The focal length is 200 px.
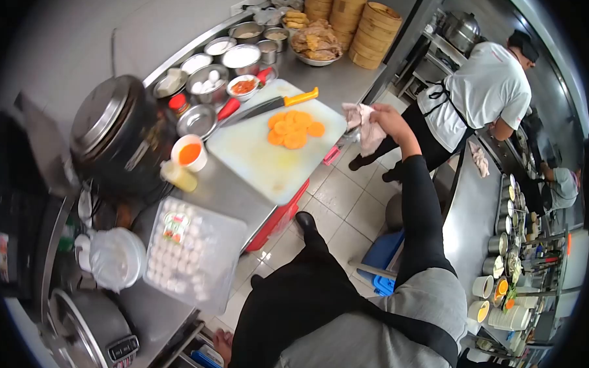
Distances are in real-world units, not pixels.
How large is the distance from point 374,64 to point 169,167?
954mm

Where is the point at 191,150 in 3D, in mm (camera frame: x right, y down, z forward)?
(-345, -113, 605)

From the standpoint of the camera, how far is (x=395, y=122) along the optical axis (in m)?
0.39

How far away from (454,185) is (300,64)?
921 mm

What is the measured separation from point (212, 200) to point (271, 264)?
94.2 centimetres

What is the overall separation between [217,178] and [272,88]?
391 millimetres

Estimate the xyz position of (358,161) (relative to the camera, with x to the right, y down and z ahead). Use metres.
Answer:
(0.492, -0.172, 1.479)

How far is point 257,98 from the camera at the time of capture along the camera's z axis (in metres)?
0.68

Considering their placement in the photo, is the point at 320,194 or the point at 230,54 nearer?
the point at 230,54

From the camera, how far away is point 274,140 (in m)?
0.63

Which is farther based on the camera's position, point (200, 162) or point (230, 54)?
point (230, 54)

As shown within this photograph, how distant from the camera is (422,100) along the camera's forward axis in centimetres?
75.6

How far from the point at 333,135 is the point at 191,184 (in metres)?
0.49

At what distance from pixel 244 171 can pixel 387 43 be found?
788 mm

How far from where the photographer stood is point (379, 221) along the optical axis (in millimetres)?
1473

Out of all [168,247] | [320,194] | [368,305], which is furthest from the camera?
[320,194]

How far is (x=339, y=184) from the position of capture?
5.041 feet

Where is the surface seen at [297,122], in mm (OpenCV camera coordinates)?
(11, -205, 652)

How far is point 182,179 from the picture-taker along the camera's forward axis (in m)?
0.52

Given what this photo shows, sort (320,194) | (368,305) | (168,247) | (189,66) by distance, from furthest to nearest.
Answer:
(320,194) → (189,66) → (168,247) → (368,305)

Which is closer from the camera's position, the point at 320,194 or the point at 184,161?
the point at 184,161

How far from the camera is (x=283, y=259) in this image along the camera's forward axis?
1384 millimetres

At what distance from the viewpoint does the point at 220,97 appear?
26.44 inches
